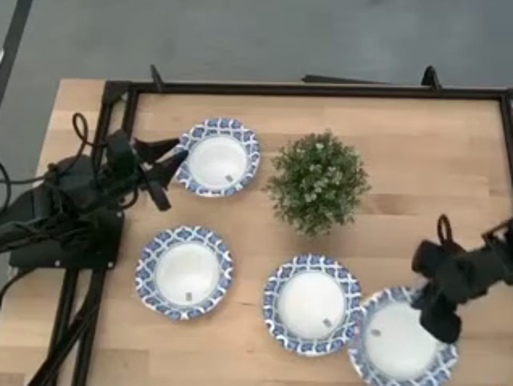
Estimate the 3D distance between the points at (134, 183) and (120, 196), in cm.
3.3
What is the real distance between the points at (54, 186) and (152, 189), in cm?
14.8
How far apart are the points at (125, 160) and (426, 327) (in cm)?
54.7
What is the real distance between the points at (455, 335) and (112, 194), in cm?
60.1
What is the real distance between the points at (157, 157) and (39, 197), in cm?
20.7
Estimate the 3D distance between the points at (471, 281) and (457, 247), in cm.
19.2
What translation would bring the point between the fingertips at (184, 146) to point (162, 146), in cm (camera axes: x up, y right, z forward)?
0.0, -3.9, -0.7
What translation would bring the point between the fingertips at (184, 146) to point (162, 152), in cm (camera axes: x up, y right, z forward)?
-1.2, -4.3, 0.4
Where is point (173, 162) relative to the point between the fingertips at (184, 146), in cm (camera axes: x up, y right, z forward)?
-3.0, -1.2, -3.4
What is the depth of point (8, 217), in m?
0.848
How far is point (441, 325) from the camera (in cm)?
75.9
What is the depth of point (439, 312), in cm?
76.8
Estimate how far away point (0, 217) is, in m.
0.849
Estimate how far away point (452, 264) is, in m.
0.704
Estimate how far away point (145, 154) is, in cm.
93.3
